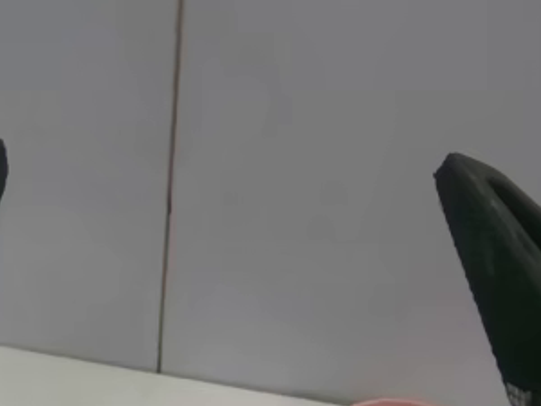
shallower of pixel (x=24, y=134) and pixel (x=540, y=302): pixel (x=540, y=302)
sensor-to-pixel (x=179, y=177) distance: 48.3 cm
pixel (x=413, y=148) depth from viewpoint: 46.8 cm
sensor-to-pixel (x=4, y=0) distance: 42.2 cm
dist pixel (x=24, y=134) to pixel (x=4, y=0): 11.0 cm
